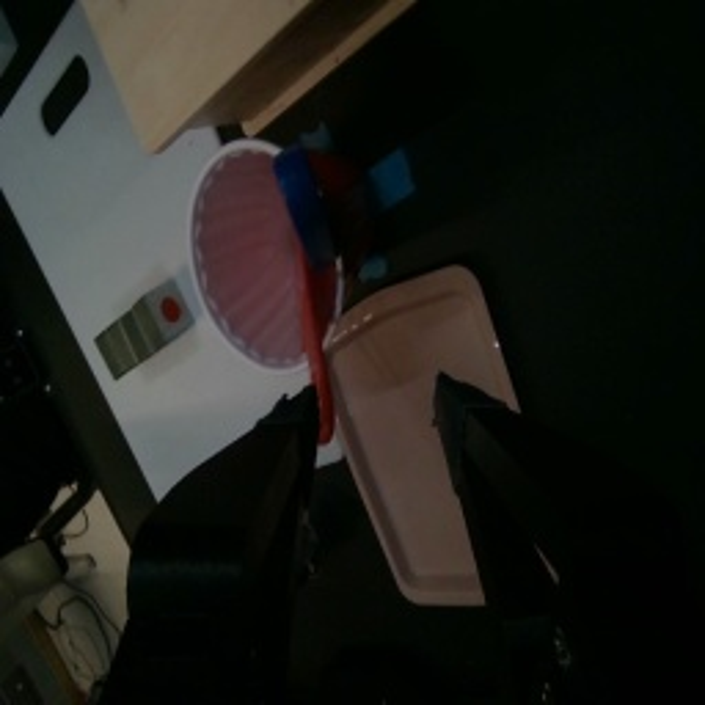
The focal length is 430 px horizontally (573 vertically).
what depth is the spot at [196, 238] at Answer: 26.0 cm
Is distance camera to the spot at [183, 108] smaller than 10 cm? Answer: No
Identify whichever of the spot at [53, 612] and the spot at [183, 183] lies farther from the camera. Answer: The spot at [53, 612]
From the camera's point of view, is the spot at [282, 130] more than 20 cm away? Answer: Yes
What is the Euclidean distance between the spot at [183, 108] and the spot at [191, 397]? Answer: 25.9 cm
